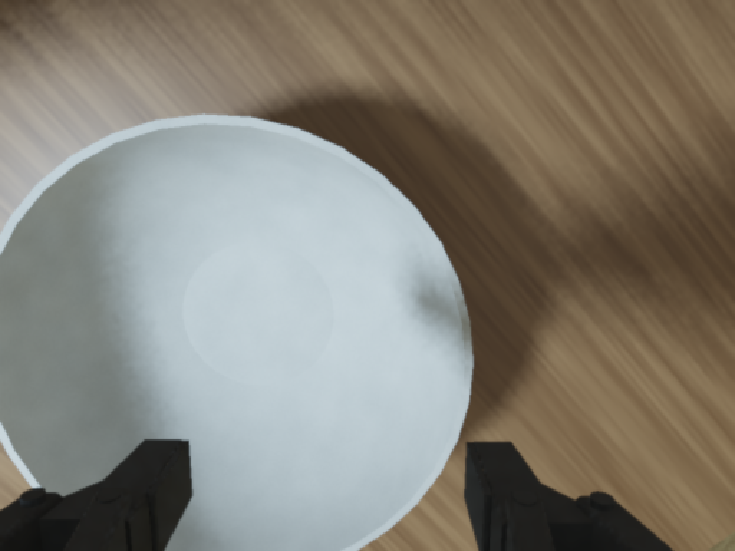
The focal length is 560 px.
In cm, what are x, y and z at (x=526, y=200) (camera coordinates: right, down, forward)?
(7.6, -3.6, 26.9)

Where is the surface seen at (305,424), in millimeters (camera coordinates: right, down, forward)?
(-31, 73, 278)

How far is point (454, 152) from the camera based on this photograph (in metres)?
0.26

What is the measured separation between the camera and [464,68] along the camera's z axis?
0.835 feet

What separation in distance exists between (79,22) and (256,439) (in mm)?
207

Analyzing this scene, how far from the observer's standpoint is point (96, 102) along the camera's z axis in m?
0.26

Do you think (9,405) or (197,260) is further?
(197,260)

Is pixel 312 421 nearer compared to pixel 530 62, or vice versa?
pixel 530 62

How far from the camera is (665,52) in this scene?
0.835ft

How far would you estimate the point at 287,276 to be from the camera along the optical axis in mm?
271

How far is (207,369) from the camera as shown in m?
0.28

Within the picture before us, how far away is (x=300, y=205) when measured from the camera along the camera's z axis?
253 millimetres

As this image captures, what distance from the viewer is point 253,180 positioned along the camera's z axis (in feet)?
0.80

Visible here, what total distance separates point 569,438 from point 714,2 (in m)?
0.22

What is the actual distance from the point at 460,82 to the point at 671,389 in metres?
0.19

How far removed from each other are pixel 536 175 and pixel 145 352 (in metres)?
0.20

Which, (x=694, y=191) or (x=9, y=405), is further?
(x=694, y=191)
